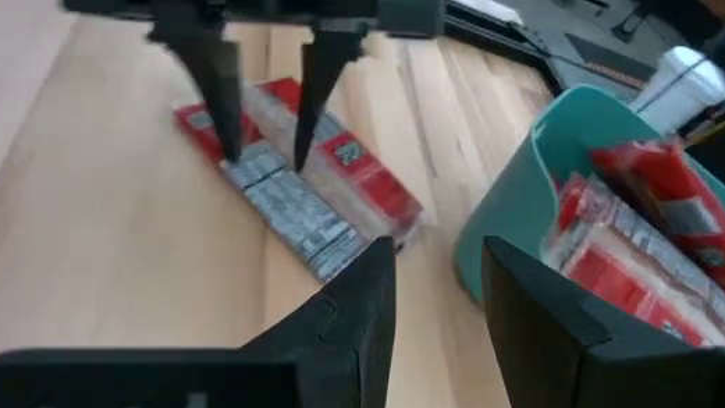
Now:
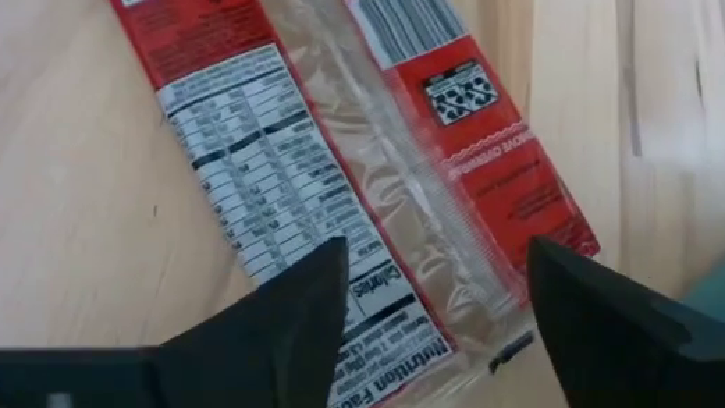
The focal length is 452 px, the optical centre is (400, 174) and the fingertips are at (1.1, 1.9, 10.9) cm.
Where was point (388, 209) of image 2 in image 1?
[330, 197]
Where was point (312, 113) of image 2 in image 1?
[288, 164]
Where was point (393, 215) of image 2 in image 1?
[332, 199]
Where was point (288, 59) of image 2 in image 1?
[272, 144]
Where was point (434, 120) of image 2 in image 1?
[341, 163]
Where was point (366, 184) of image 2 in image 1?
[318, 189]
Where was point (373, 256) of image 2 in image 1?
[328, 216]
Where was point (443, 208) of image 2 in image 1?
[353, 195]
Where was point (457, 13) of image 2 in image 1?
[341, 122]
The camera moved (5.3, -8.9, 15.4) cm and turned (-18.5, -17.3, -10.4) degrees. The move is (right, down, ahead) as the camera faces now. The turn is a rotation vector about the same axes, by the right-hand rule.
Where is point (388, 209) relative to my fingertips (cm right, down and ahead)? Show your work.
In image 1: (330, 197)
Lens distortion: small
Without the rotation = (330, 197) rotated by (18.5, 17.3, 10.4) degrees = (479, 47)
Parallax in y = 47 - 209 = -162 px
Pixels from centre = 47 - 174 = -127 px
Depth = (focal length · move down - pixels from centre · move ahead) / parallax = (452 · (-8.9) - (-127) · 15.4) / (-162) = (-4022.8 - (-1955.8)) / (-162) = -2067 / (-162) = 12.8 cm
Right of the camera = (x - centre x) · depth / focal length = (388 - 400) · 12.8 / 452 = -0.3 cm
Down from the camera = (y - centre y) · depth / focal length = (209 - 174) · 12.8 / 452 = 1.0 cm
Offset = (right, down, depth) - fingertips = (-0.3, 1.0, 12.8) - (1.1, 1.9, 10.9) = (-1.4, -0.9, 1.9) cm
Between the fingers? no
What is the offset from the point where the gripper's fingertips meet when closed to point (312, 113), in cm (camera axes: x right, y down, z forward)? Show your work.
In image 1: (288, 164)
Lens distortion: small
Without the rotation = (288, 164) rotated by (18.5, 17.3, 10.4) degrees = (442, 5)
Parallax in x = 442 - 312 = 130 px
Pixels from centre = 442 - 400 = 42 px
Depth = (focal length · move right - pixels from centre · move ahead) / parallax = (452 · 5.3 - 42 · 15.4) / 130 = (2395.6 - 646.8) / 130 = 1748.8 / 130 = 13.5 cm
Right of the camera = (x - centre x) · depth / focal length = (312 - 400) · 13.5 / 452 = -2.6 cm
Down from the camera = (y - centre y) · depth / focal length = (113 - 174) · 13.5 / 452 = -1.8 cm
Offset = (right, down, depth) - fingertips = (-2.6, -1.8, 13.5) - (1.1, 1.9, 10.9) = (-3.7, -3.7, 2.6) cm
Between the fingers? no
